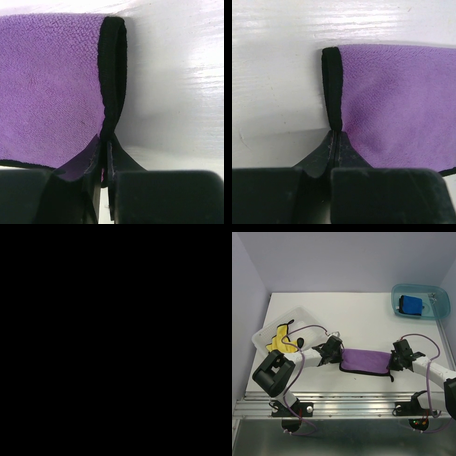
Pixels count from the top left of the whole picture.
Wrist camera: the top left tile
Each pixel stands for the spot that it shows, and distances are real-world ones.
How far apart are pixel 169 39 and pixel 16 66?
0.110 meters

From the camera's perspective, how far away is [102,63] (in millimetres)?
111

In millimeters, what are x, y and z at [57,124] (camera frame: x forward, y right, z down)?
(152, -45, 10)

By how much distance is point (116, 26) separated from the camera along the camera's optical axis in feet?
0.347

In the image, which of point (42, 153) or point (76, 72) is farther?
point (42, 153)

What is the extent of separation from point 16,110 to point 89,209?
0.126m

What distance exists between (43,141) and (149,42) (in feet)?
0.398

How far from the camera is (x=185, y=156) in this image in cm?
13.7

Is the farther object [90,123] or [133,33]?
[90,123]

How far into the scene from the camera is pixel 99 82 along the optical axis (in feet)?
0.393

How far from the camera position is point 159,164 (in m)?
0.147

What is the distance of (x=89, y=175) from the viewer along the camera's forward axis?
0.066 meters

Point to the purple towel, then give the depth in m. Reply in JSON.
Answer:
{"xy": [32, 84], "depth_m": 0.142}

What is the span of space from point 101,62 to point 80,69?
1.9 cm

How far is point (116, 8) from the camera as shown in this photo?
4.13 inches

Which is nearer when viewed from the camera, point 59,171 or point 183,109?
point 59,171

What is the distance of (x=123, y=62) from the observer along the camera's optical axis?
0.114 m

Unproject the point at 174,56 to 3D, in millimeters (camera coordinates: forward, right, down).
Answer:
(108, 37, -32)
